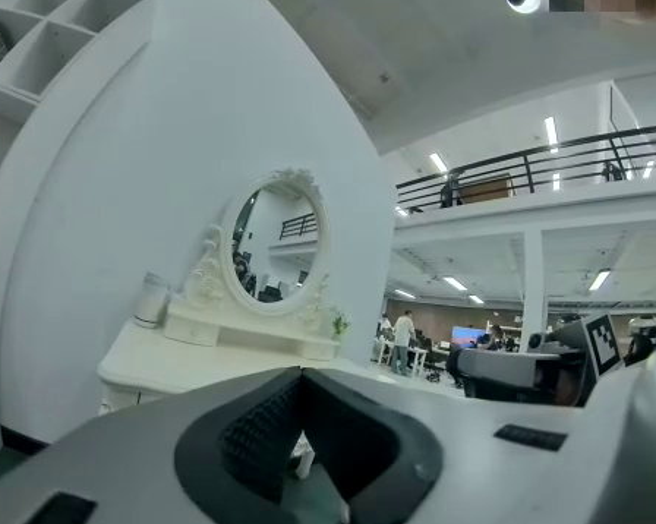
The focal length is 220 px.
### Is distance camera to the surface at column 379, row 160 smaller than 90 centimetres? Return a boolean.
False

### What's the depth of the surface at column 381, row 53 in this frame? A rough figure will do. Say it as you would aloud.
Three hundred thirty-six centimetres.

### Depth reading at the surface at column 459, row 76? A rough figure will do. Say it as you would aloud.
Three hundred thirty-three centimetres.

### Estimate the true distance between the surface at column 248, row 106 and the surface at column 379, row 160. A rough figure will do. Say it as you would aloud.
One hundred eight centimetres.

